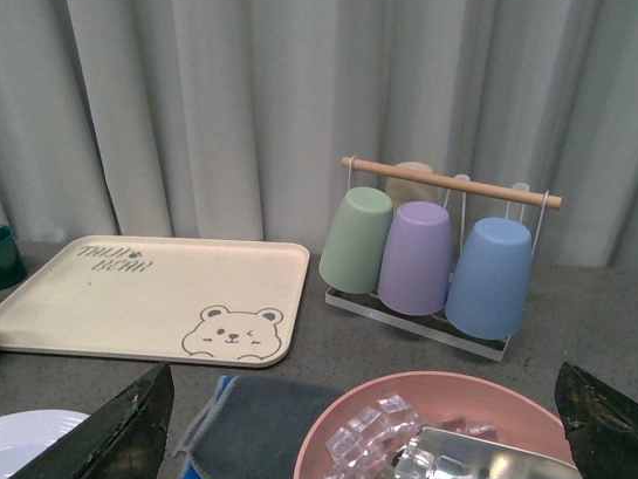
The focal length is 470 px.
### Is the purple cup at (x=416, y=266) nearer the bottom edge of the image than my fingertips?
No.

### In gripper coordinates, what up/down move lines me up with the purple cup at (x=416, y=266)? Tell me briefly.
Move the gripper 6.6 inches down.

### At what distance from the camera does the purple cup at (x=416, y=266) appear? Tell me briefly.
The depth of the purple cup at (x=416, y=266) is 18.8 inches.

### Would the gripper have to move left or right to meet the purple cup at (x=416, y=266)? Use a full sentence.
Horizontally, the purple cup at (x=416, y=266) is offset from the gripper to the right.

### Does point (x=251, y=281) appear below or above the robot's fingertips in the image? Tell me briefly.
Point (x=251, y=281) appears above the robot's fingertips in the image.

